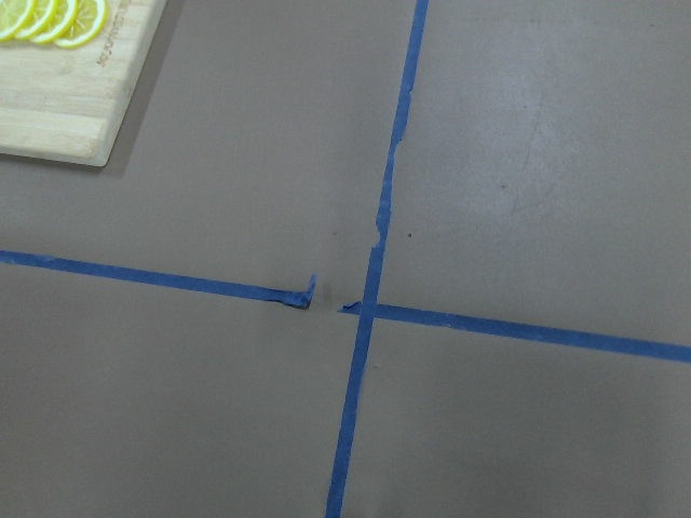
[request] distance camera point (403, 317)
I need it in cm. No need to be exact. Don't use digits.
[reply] thirty-four centimetres
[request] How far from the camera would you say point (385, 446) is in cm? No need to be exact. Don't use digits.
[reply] thirty-two centimetres
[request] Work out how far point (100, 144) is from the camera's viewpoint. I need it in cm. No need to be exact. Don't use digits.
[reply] forty-one centimetres
